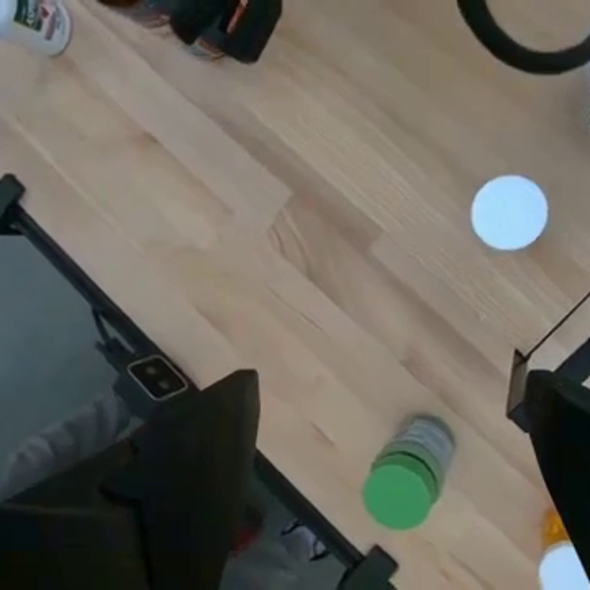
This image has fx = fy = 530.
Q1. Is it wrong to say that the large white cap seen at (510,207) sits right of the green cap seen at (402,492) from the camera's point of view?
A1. no

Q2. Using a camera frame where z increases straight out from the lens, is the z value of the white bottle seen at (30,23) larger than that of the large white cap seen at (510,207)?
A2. yes

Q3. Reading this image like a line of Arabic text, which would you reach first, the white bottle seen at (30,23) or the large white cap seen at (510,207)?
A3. the large white cap

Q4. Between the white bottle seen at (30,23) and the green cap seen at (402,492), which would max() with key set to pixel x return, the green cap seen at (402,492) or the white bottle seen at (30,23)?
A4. the green cap

